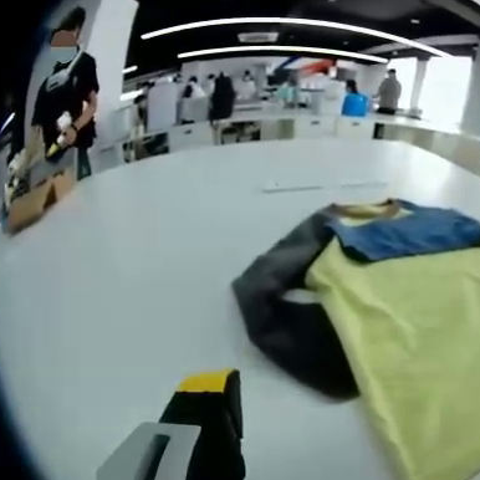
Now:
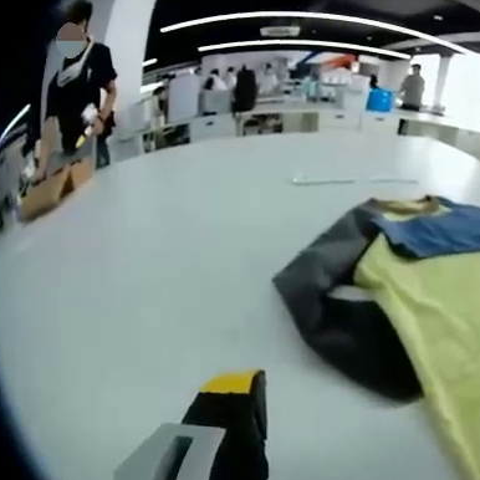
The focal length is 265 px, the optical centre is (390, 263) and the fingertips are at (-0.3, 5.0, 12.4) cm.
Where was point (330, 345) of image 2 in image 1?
[276, 347]
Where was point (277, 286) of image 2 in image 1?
[235, 290]
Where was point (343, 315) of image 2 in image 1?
[291, 317]
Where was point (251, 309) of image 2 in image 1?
[211, 314]
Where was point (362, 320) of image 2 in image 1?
[308, 322]
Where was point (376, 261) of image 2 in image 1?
[327, 265]
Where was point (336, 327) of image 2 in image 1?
[283, 329]
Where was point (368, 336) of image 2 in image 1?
[312, 337]
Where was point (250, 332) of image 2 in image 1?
[208, 336]
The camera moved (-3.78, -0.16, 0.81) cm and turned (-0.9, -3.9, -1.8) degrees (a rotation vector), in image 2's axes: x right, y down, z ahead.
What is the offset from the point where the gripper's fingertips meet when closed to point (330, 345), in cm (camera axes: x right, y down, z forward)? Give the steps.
In image 1: (276, 347)
Lens distortion: too large to triangulate
Depth: about 20.4 cm
Right of the camera: about -4.9 cm
Down from the camera: about 6.7 cm
From the fingertips = (right, down, depth) - fingertips = (-4.9, 6.7, 20.4) - (-0.3, 5.0, 12.4) = (-4.6, 1.7, 8.0) cm
Between the fingers? no
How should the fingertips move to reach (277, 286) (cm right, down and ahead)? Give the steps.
In image 1: (235, 290)
Lens distortion: too large to triangulate
Depth: about 25.2 cm
Right of the camera: about -11.5 cm
Down from the camera: about 2.4 cm
From the fingertips = (right, down, depth) - fingertips = (-11.5, 2.4, 25.2) - (-0.3, 5.0, 12.4) = (-11.2, -2.6, 12.8) cm
Between the fingers? no
